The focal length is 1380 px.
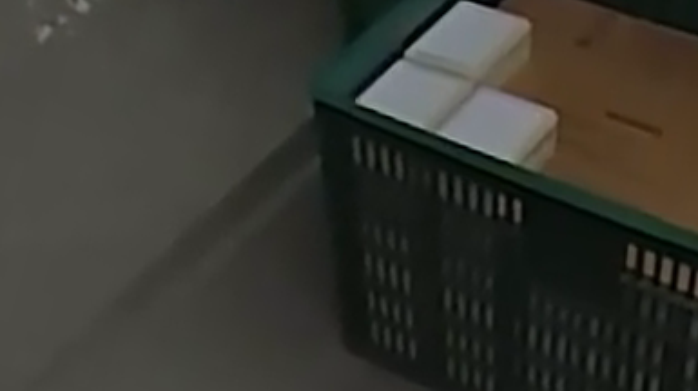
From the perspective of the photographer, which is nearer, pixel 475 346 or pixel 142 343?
pixel 475 346

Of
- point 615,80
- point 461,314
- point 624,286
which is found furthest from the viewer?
point 615,80

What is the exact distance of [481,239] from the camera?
59.69 inches

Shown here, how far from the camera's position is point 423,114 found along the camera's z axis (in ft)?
4.92

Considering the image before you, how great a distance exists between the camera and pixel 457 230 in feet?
4.99

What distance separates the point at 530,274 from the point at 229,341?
54.6 centimetres

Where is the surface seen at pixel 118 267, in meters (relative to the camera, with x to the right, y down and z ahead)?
(-0.345, 0.108, 2.128)

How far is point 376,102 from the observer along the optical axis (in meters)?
1.51

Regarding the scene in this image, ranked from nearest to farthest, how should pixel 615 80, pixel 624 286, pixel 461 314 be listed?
1. pixel 624 286
2. pixel 461 314
3. pixel 615 80

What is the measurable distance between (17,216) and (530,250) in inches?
40.15

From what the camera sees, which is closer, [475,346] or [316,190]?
[475,346]

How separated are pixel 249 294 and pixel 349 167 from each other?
1.221ft

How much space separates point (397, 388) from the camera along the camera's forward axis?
1.74 meters

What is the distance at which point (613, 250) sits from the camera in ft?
4.55

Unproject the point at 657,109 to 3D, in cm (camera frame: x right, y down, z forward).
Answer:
(39.3, -11.0, 173.4)

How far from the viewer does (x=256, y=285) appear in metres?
1.89

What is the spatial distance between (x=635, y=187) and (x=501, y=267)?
20.2cm

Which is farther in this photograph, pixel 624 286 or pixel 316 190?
pixel 316 190

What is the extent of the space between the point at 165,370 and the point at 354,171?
0.50 metres

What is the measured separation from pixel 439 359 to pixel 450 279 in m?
0.15

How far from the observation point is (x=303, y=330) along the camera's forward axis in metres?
1.84

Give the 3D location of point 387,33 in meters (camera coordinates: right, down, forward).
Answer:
(0.047, -0.200, 1.698)

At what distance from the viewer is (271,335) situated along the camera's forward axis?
186.4cm
